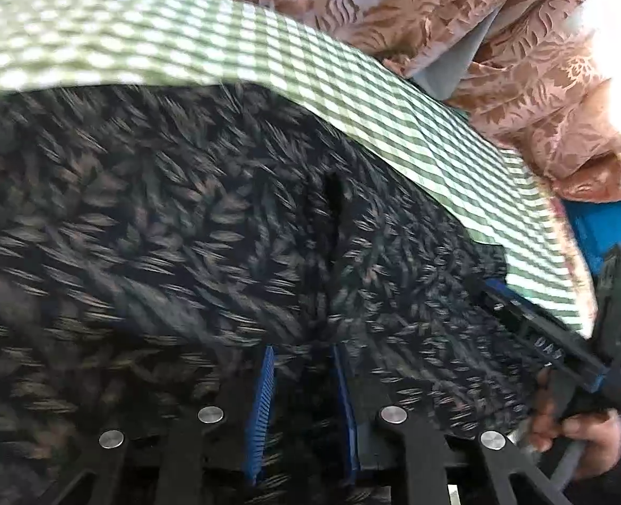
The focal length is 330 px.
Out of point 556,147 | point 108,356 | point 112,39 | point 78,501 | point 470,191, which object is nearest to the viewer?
point 78,501

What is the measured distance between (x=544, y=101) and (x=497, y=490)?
25.91 inches

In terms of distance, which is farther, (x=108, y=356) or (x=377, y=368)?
(x=377, y=368)

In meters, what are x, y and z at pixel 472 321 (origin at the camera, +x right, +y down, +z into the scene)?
(0.117, 0.048, 0.210)

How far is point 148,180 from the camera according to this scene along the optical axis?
129 mm

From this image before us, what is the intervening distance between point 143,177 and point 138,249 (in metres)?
0.04

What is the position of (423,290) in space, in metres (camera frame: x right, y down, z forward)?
(0.070, 0.023, 0.193)

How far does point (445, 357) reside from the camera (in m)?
0.17

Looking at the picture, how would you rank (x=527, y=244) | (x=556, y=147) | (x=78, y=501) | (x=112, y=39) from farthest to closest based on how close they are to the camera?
1. (x=556, y=147)
2. (x=527, y=244)
3. (x=112, y=39)
4. (x=78, y=501)

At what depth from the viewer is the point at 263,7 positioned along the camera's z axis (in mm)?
331

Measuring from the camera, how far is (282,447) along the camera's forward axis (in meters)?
0.10

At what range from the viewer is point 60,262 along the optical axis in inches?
3.48

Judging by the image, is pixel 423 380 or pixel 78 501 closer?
pixel 78 501

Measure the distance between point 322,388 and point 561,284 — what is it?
61.9 cm

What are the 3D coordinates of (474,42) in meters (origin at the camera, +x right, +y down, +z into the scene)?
(0.236, -0.307, 0.356)

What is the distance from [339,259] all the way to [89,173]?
125 millimetres

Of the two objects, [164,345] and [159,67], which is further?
[159,67]

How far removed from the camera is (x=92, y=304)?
89mm

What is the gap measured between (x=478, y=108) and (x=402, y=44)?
0.20 meters

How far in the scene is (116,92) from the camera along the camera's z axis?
139mm

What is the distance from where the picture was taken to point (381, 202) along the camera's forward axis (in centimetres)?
20.7

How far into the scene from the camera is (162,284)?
11.0 centimetres

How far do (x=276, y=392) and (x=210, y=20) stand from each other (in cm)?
32.7
